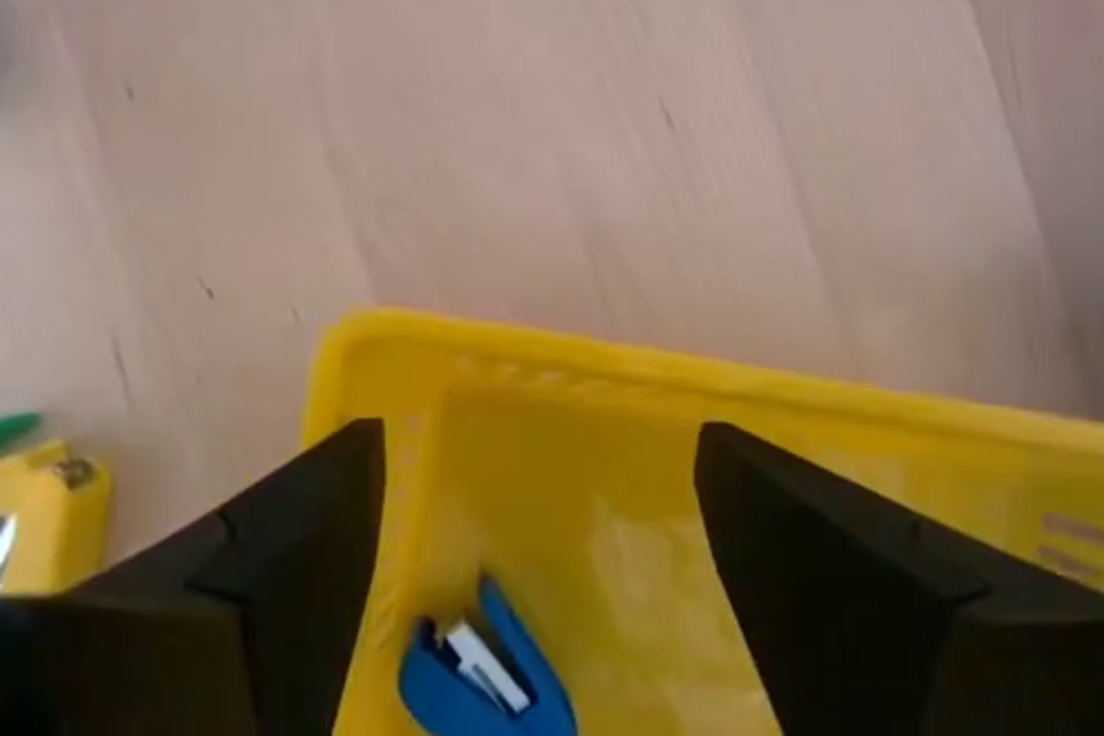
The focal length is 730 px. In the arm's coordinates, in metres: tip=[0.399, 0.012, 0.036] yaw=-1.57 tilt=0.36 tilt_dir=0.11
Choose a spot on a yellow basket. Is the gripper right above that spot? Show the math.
Yellow basket: at (540, 421)
Going straight down, the gripper lands at: (541, 422)
Gap right in the image ≈ 0.000 m
Gap up in the image ≈ 0.000 m
Image right, in the arm's axes = (cos(yaw), sin(yaw)) = (cos(-1.57), sin(-1.57)) = (0.001, -1.000)
Image up, in the arm's axes = (-sin(yaw), cos(yaw)) = (1.000, 0.001)
Move = gap right × image right + gap up × image up = 0.000 × (0.001, -1.000) + 0.000 × (1.000, 0.001) = (0.000, 0.000) m
New position = tip + move = (0.399, 0.012) + (0.000, 0.000) = (0.399, 0.012) m
Length of the move = √(0.000² + 0.000²) = 0.000 m
Lined up (within 0.02 m)? 0.000 < 0.02, so yes
